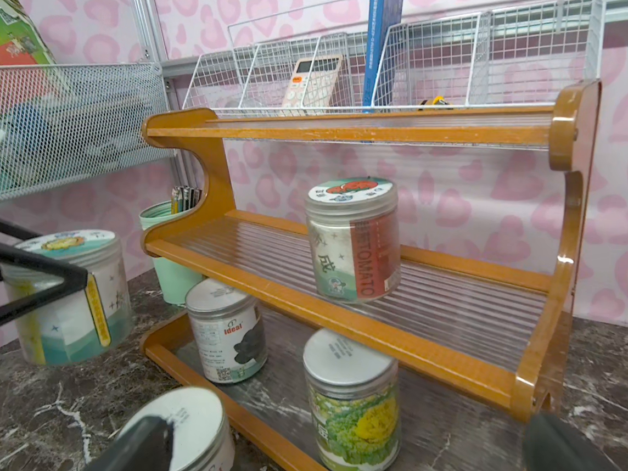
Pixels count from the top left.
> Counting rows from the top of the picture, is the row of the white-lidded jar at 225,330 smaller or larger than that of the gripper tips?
smaller
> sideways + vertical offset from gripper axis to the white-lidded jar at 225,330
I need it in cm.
left: 13.9 centimetres; down: 20.4 centimetres
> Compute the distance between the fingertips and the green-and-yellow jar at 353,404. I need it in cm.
22.4 centimetres
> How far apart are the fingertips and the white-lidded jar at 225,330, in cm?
36.6 centimetres
